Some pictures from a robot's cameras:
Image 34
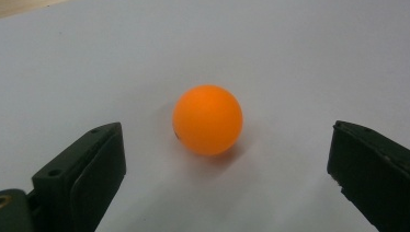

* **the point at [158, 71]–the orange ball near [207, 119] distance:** 3.3 inches
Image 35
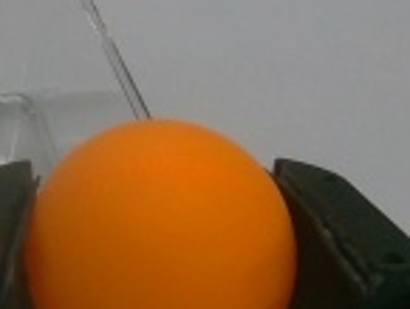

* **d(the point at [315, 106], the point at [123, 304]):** 9.8 inches
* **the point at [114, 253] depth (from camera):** 2.8 inches
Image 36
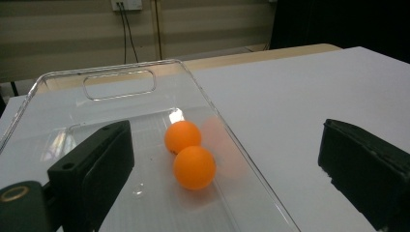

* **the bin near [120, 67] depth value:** 9.9 inches
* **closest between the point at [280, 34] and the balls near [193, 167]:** the balls near [193, 167]
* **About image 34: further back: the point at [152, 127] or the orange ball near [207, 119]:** the point at [152, 127]
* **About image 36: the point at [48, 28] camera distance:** 46.2 inches
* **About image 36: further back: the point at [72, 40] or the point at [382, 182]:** the point at [72, 40]
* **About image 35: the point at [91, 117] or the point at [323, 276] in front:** the point at [323, 276]
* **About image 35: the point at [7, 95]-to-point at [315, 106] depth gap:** 2.1 inches
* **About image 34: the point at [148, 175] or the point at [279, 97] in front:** the point at [148, 175]
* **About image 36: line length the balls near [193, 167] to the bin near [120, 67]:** 6.1 inches
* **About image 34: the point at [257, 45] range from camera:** 8.5 inches
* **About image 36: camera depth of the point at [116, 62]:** 55.8 inches
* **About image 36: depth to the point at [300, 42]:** 50.8 inches
